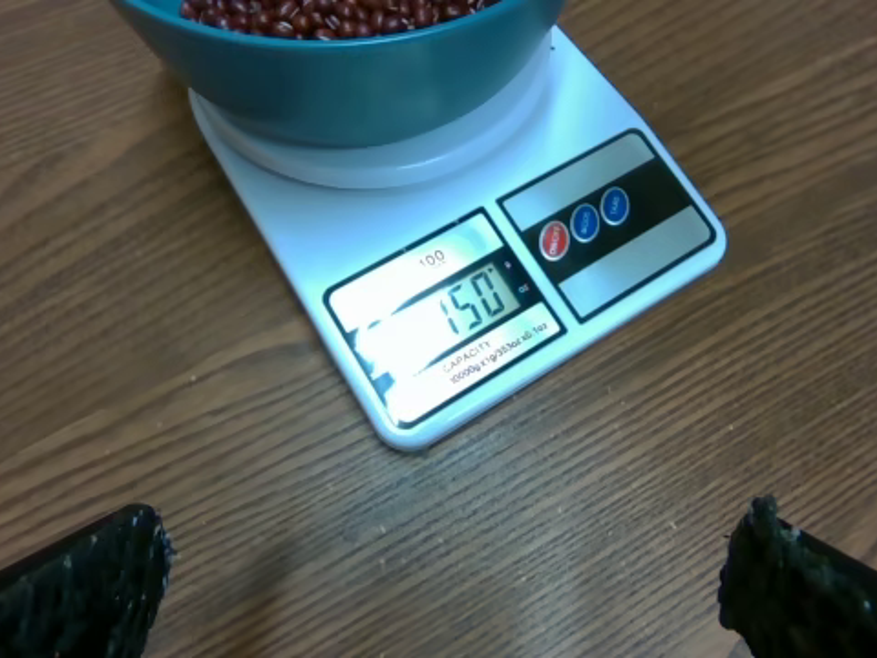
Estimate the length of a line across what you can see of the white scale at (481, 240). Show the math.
Physical span ≈ 14.9 cm
Edges: (291, 281), (613, 89)
Span in pixels = sqrt((613 - 291)^2 + (281 - 89)^2) = 375 px
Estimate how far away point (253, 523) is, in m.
0.196
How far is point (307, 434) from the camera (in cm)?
20.8
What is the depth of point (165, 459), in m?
0.203
